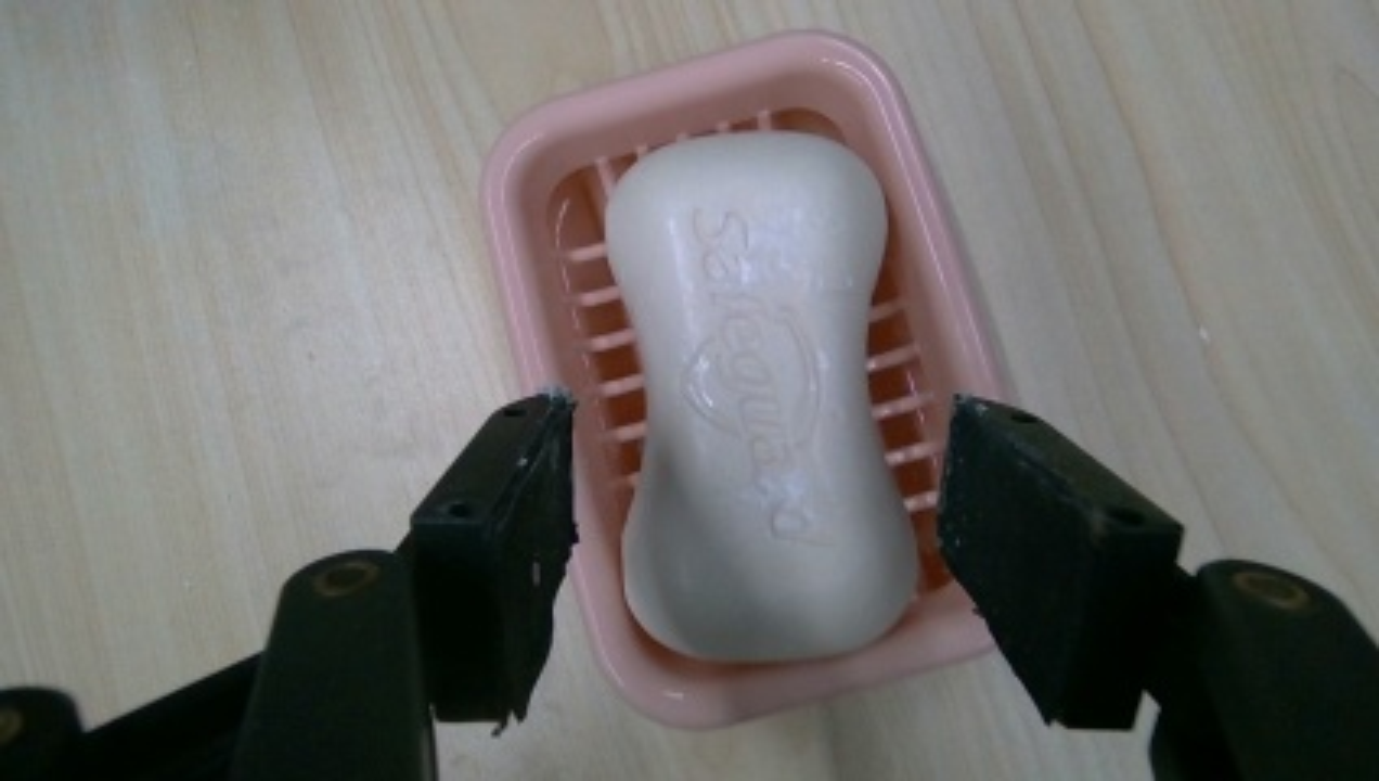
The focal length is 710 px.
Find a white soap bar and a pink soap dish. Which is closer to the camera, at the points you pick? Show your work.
White soap bar: pixel (769, 538), depth ≈ 11.0 cm
Pink soap dish: pixel (801, 82), depth ≈ 13.7 cm
Compare the depths: 11.0 < 13.7
Closer to the camera: white soap bar
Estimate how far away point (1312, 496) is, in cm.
15.3
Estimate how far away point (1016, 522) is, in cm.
8.0
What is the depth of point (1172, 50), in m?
0.164
